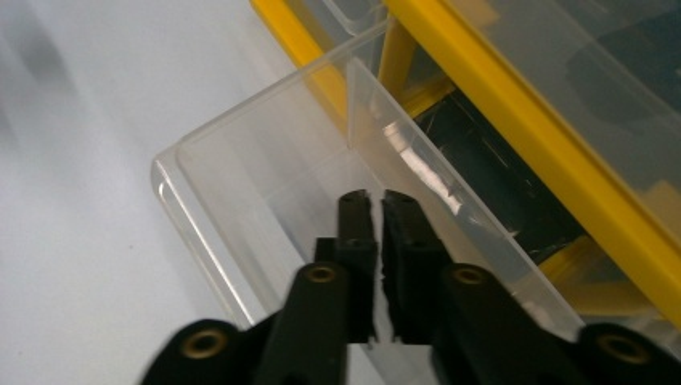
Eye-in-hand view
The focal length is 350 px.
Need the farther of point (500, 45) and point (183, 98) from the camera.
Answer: point (183, 98)
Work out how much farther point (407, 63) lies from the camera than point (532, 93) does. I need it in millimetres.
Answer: 60
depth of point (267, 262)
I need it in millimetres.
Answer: 199
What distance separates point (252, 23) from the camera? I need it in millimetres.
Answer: 249
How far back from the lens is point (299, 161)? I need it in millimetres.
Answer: 218
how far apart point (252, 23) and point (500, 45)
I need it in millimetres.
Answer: 203
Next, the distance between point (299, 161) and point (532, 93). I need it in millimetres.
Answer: 146
